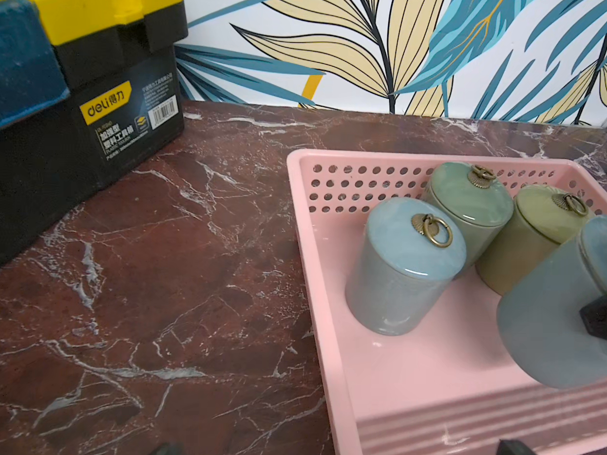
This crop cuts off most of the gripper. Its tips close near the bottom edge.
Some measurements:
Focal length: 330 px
TCP lateral offset to the blue tea canister at <413, 255> (cm) = right 5.3
the pink basket at <429, 393> left or right of hand = right
TCP to the pink basket at <429, 393> along tool axis (cm) = 13.7
tool tip to the green canister at <549, 217> (cm) = 28.7
